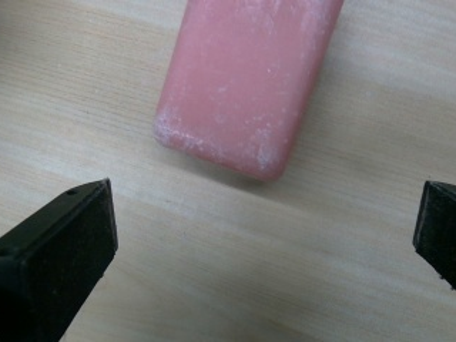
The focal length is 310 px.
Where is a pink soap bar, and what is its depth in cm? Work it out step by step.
Position in the image: (251, 46)
Edges: (175, 46), (310, 93)
Size in the image = sqrt((310 - 175)^2 + (93 - 46)^2) = 143 px
Real size ≈ 5.0 cm
Distance = focal length * real size / size in the image = 310 * 5.0 / 143 = 10.8 cm
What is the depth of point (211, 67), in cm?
10.7
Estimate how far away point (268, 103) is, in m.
0.106
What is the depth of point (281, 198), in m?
0.141
